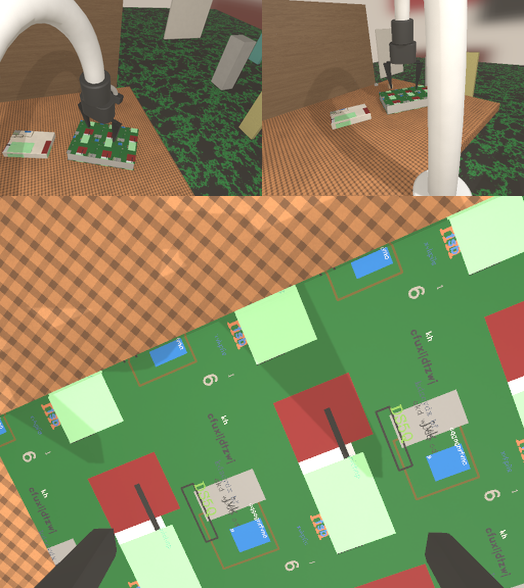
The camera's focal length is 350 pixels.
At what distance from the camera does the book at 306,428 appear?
120 millimetres
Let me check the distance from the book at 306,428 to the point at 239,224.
88 millimetres
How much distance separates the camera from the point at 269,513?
125 millimetres
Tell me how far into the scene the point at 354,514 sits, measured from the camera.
123 millimetres
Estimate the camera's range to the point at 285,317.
116 millimetres
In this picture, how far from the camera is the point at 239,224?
146 millimetres
